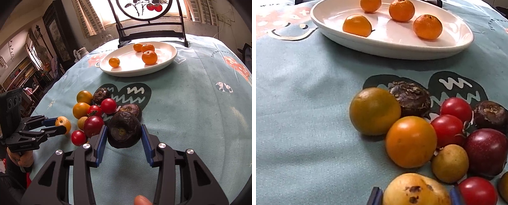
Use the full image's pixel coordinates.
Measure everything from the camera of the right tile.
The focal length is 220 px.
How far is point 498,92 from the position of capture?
10.09 inches

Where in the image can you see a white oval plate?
(450, 43)

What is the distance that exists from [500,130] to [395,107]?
106 mm

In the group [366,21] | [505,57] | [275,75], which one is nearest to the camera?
[275,75]

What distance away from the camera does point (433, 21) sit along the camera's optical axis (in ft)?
1.01

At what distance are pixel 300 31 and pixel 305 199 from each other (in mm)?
253

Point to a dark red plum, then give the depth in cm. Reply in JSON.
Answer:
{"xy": [487, 152], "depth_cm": 14.3}

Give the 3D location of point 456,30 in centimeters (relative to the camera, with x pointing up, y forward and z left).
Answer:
(13.2, 35.3, -12.6)

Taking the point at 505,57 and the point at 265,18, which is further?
the point at 505,57

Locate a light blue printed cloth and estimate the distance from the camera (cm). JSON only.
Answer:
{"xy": [256, 124], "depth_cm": 16.5}

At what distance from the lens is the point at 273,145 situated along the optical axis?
0.15 metres

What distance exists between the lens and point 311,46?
0.27 metres

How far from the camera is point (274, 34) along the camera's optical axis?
0.916 ft

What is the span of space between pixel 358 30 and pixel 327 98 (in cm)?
11.0

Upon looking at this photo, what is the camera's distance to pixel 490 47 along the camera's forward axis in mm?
367

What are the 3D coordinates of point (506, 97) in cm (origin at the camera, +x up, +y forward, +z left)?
(1.2, 25.2, -16.2)

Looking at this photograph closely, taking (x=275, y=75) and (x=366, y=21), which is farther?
(x=366, y=21)

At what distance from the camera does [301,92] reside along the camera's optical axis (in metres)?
0.20

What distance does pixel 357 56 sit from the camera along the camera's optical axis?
263mm

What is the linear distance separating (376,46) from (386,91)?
8.2 cm
